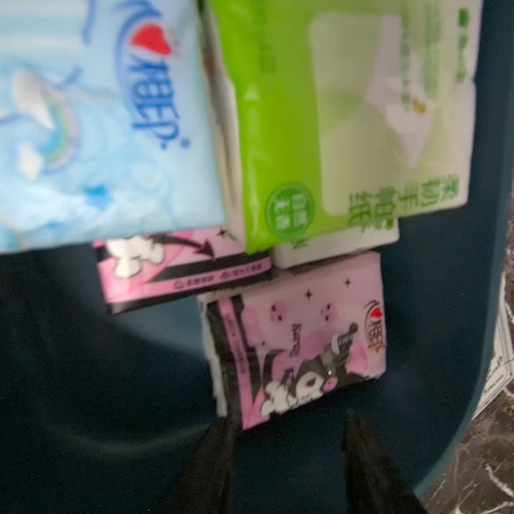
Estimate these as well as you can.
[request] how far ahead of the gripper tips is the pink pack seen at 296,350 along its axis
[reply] 0.021m.
